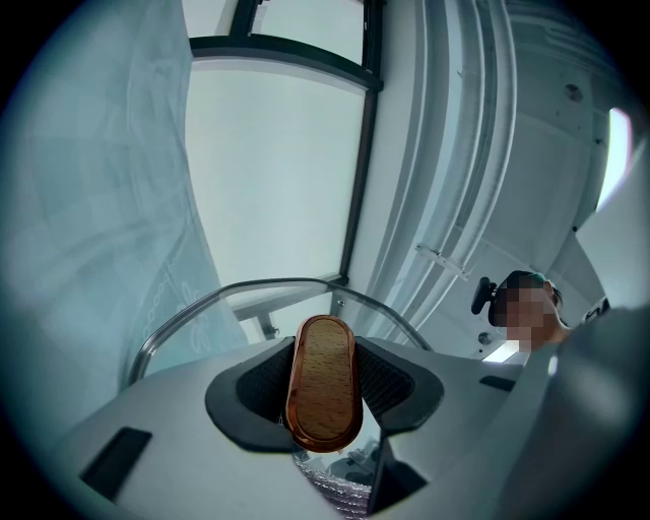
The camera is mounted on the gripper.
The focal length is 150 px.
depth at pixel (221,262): 0.893 m.
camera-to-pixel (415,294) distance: 1.184 m.
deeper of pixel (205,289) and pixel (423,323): Pixel (423,323).
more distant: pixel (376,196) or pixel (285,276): Pixel (285,276).
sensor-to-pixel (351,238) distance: 1.347 m.
